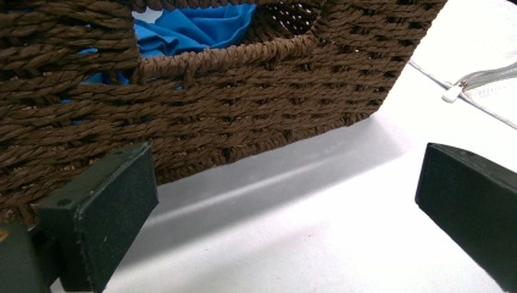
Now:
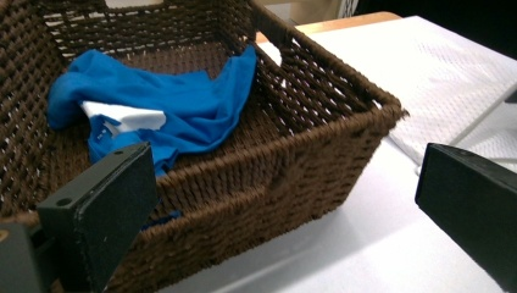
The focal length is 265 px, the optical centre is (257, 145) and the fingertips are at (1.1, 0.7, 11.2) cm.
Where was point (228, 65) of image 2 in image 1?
out of view
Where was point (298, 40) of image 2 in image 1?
out of view
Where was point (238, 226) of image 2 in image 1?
[265, 97]
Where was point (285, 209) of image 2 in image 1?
[321, 89]
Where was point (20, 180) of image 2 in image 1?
out of view
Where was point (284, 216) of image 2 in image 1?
[318, 103]
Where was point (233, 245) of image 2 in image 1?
[254, 134]
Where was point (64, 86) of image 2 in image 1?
out of view
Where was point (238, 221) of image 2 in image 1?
[266, 86]
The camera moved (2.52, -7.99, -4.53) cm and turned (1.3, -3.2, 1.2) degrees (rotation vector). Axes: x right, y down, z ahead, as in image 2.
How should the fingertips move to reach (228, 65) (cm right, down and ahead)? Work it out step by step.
In image 1: out of view, so can't triangulate
Estimated depth ≈ 32.6 cm
Right of the camera ≈ -3.5 cm
Down from the camera ≈ -10.0 cm
Offset = (right, down, depth) - fingertips = (-3.5, -10.0, 32.6) - (1.1, 0.7, 11.2) = (-4.6, -10.7, 21.4) cm
Between the fingers? no
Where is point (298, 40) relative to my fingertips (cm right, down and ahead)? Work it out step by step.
In image 1: out of view, so can't triangulate
Estimated depth ≈ 25.6 cm
Right of the camera = (x - centre x) * depth / focal length = (298 - 257) * 25.6 / 265 = 4.0 cm
Down from the camera = (y - centre y) * depth / focal length = (40 - 145) * 25.6 / 265 = -10.1 cm
Offset = (right, down, depth) - fingertips = (4.0, -10.1, 25.6) - (1.1, 0.7, 11.2) = (2.9, -10.8, 14.4) cm
Between the fingers? no
